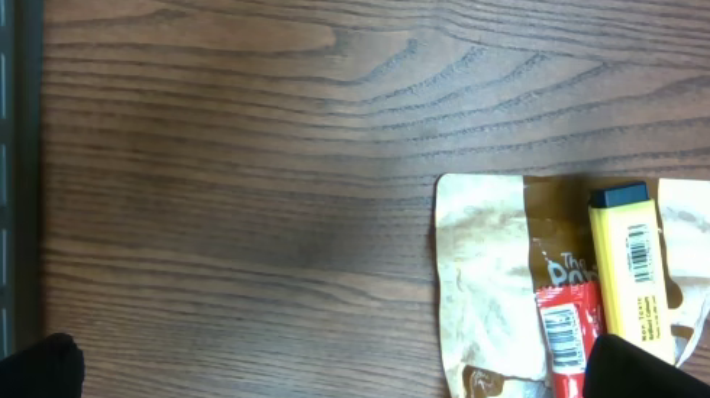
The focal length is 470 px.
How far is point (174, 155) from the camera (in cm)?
24.1
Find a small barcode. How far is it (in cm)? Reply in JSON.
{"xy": [638, 232], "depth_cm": 20.2}
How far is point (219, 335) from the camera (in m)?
0.259
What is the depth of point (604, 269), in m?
0.208
